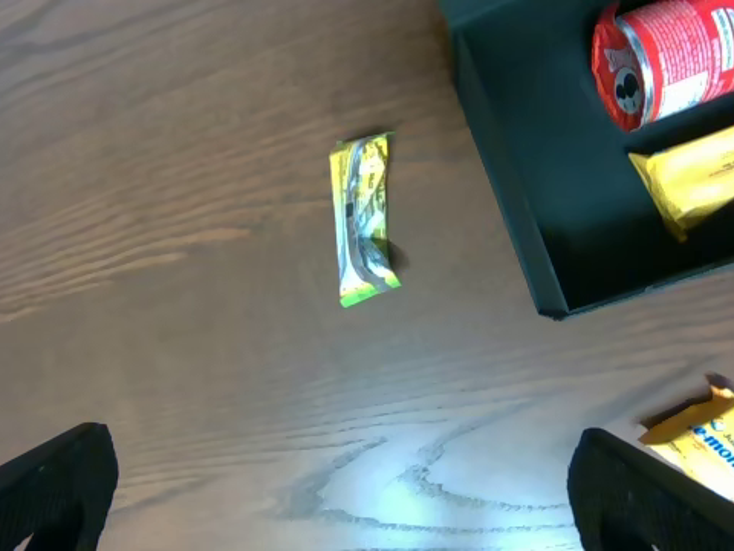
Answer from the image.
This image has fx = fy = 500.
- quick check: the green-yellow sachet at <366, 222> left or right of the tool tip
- Right
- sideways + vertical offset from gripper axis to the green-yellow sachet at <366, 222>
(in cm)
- Right: 2.0 cm and down: 5.0 cm
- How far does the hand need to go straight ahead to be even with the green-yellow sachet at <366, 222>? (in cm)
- ~26.5 cm
